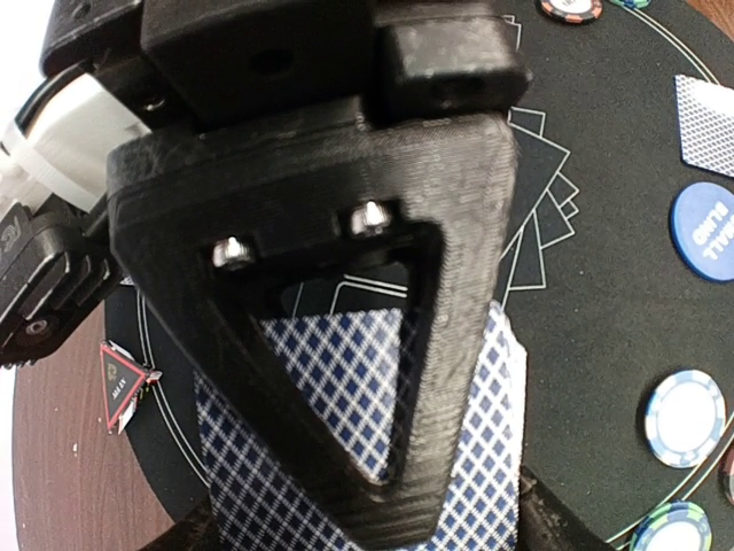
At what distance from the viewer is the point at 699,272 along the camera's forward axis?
13.2 cm

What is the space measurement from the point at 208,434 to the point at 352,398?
0.095 feet

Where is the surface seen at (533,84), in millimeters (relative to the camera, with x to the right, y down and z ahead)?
(84, -109, 177)

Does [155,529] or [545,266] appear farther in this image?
[155,529]

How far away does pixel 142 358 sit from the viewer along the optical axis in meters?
0.222

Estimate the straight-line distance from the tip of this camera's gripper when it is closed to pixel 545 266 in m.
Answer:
0.115

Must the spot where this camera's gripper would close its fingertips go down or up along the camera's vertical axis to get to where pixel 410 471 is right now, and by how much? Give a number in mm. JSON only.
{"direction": "up", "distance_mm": 22}

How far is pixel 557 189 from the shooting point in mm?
163

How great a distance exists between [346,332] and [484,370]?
26 millimetres

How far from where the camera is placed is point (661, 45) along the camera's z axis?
15.7 centimetres

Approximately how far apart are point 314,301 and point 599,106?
18.0cm

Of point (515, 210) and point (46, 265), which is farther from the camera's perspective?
point (515, 210)

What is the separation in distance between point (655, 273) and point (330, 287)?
153 mm

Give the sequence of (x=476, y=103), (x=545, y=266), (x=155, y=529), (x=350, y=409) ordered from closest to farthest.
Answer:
(x=476, y=103)
(x=350, y=409)
(x=545, y=266)
(x=155, y=529)

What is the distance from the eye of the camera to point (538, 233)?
0.162 m

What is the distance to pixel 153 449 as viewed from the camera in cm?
20.5

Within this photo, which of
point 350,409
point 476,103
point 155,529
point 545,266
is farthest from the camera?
point 155,529

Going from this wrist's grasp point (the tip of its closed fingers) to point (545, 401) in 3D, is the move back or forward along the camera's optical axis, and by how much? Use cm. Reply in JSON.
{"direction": "forward", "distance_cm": 5.3}

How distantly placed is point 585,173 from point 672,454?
13.2 cm

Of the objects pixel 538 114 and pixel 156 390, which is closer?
pixel 538 114

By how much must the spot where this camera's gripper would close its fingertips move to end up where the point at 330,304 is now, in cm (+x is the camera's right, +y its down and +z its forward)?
(-2.4, -4.5, 9.3)

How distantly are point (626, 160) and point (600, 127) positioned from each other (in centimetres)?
2.2

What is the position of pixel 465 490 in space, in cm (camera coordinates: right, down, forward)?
(1.7, 3.9, 6.6)

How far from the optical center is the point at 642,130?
0.153 m

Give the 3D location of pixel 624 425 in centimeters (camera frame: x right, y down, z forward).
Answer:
(10.4, 5.8, 13.2)

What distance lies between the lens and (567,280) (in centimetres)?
15.4

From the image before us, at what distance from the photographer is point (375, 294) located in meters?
0.180
